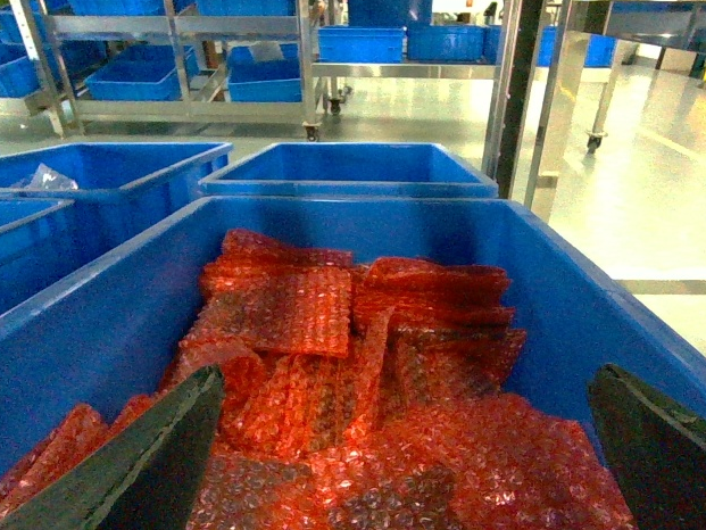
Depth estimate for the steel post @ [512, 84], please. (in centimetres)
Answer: 71.1 cm
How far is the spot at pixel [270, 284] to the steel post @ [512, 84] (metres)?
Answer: 0.525 m
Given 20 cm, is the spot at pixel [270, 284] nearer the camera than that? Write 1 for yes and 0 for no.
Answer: 0
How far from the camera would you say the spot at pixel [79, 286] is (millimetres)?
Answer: 282 mm
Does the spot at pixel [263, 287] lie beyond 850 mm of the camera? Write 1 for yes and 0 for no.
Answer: 0
